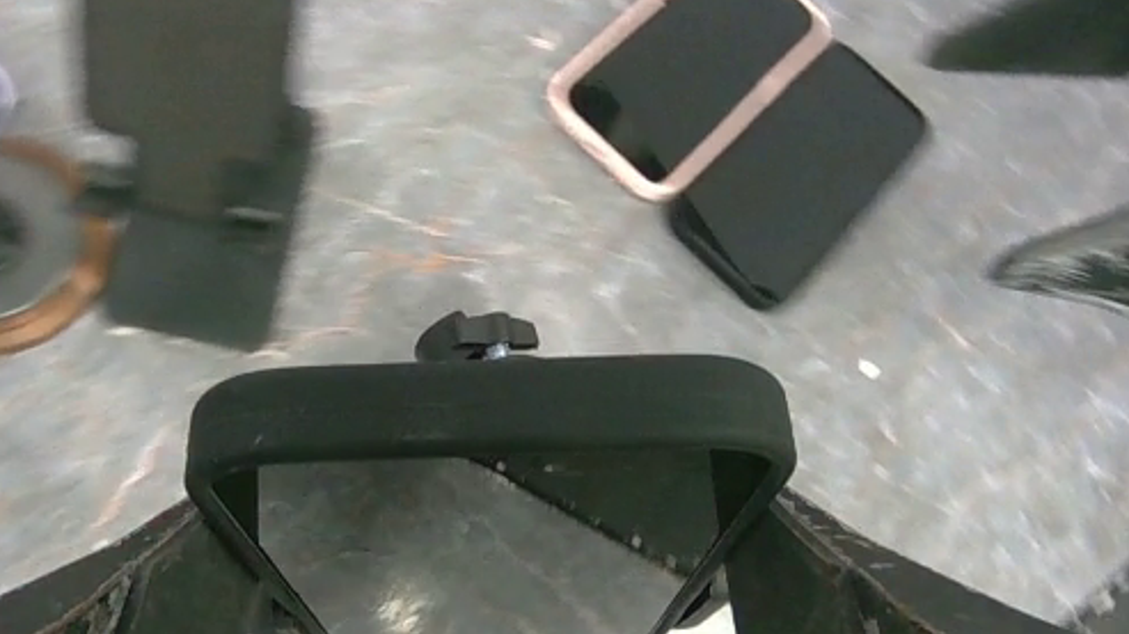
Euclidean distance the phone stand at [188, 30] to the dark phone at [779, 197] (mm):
283
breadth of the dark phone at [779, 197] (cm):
7
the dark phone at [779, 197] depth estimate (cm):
44
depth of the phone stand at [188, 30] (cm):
27
